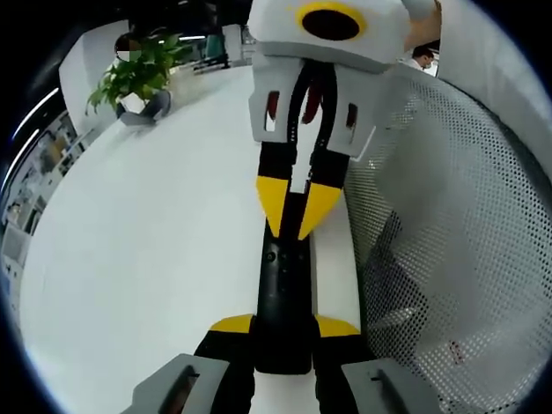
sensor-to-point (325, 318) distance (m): 0.090
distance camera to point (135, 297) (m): 0.127
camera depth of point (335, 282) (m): 0.132
